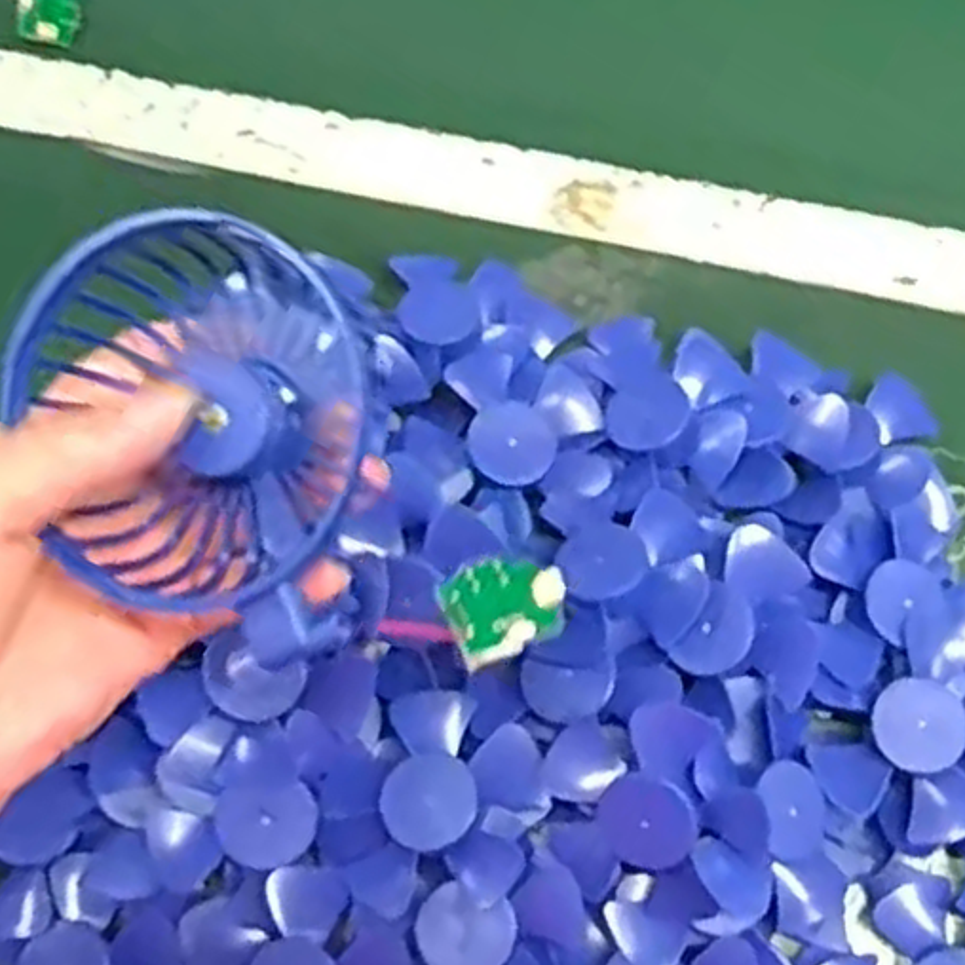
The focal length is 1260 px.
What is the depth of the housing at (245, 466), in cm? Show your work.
Endpoints: (116, 219), (470, 670)
Real size ≈ 13.7 cm
Size in pixels = √((470 - 116)² + (670 - 219)²) = 573 px
Depth = focal length · real size / size in pixels = 1260 · 13.7 / 573 = 30.1 cm
